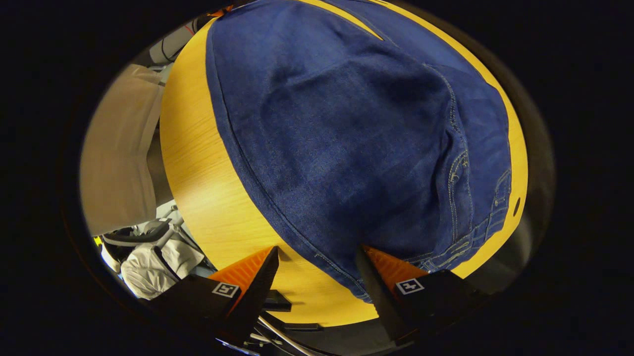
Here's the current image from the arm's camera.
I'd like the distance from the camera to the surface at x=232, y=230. 13.5 cm, roughly.
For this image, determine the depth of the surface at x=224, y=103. Roughly 10.8 cm.
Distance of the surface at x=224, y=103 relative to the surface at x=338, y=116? Around 10.3 cm, point to point.
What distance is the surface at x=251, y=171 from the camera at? It's 11.9 cm away.
